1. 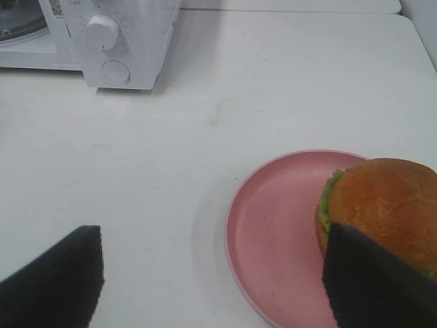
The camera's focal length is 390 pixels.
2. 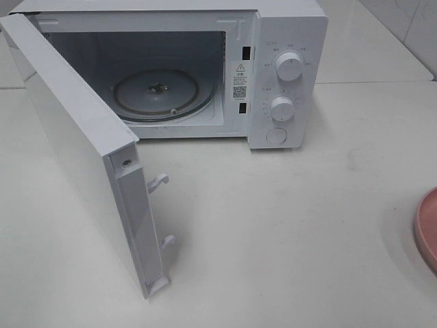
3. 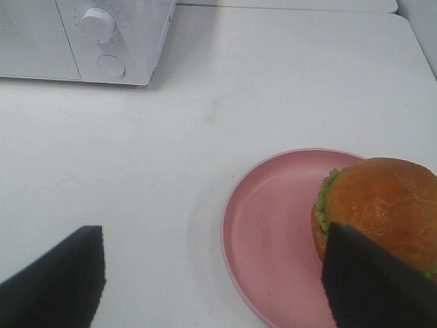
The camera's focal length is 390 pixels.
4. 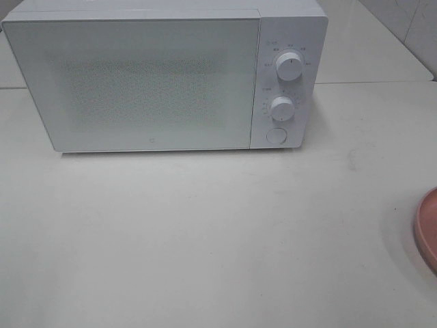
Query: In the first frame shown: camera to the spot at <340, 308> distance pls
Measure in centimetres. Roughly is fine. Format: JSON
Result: {"value_cm": 11}
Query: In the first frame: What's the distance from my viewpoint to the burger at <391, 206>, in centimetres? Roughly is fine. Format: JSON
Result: {"value_cm": 30}
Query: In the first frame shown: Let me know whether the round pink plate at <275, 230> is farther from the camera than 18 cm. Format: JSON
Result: {"value": true}
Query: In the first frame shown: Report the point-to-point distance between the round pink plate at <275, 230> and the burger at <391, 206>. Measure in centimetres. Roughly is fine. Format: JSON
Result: {"value_cm": 13}
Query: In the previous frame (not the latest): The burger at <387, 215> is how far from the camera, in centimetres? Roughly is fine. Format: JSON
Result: {"value_cm": 29}
